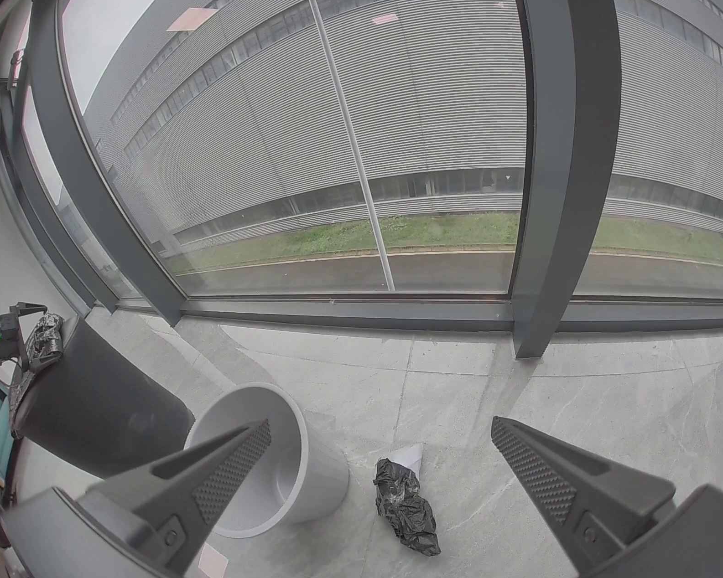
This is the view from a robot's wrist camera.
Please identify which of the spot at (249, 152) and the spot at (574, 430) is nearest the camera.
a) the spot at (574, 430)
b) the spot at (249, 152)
a

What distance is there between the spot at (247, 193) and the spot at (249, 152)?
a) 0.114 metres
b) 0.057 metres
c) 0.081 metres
a

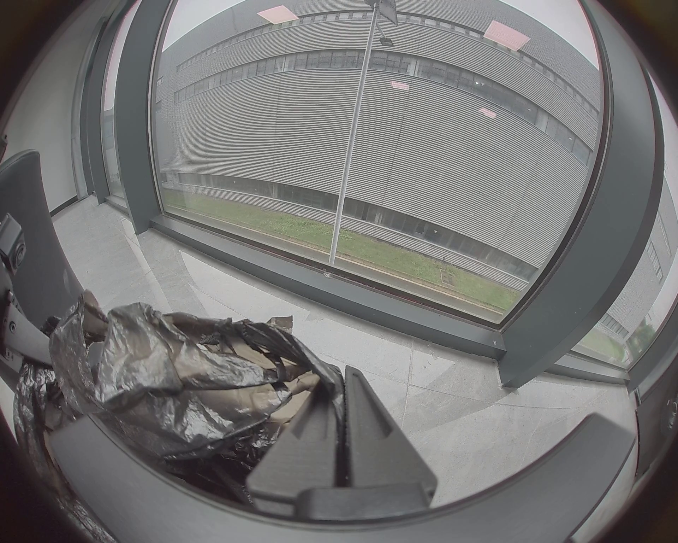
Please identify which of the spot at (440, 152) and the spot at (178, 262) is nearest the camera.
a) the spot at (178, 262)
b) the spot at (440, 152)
b

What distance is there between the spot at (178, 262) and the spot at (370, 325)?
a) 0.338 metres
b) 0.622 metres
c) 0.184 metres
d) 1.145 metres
b

